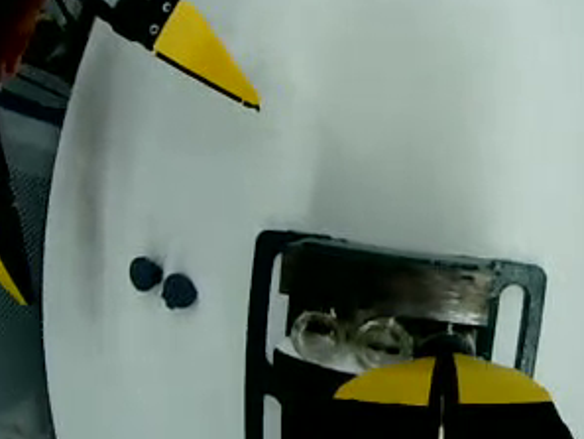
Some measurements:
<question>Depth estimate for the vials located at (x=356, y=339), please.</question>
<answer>It's roughly 0.141 m from the lens.</answer>
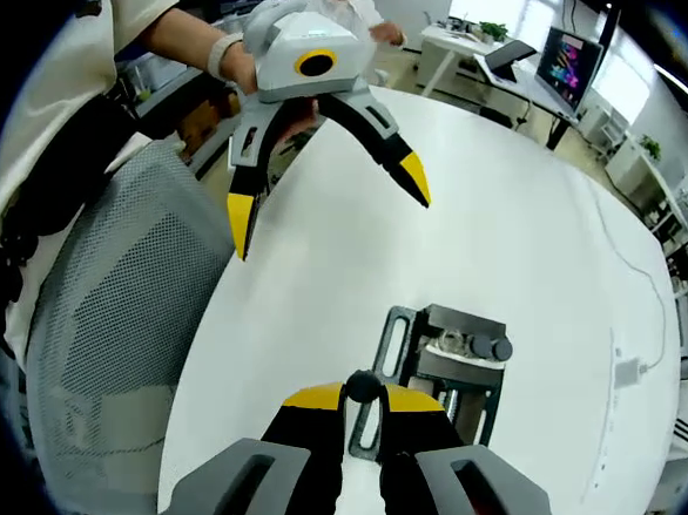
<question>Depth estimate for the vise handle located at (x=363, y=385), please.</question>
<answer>It's roughly 0.114 m from the lens.</answer>
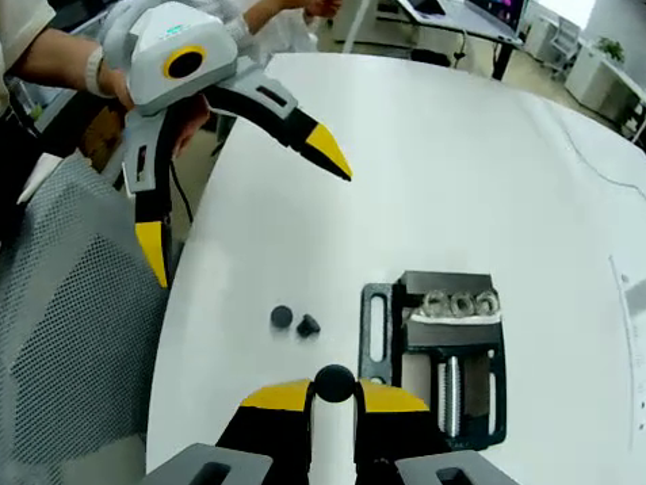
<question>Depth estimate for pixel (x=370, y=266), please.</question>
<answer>It's roughly 0.257 m from the lens.</answer>
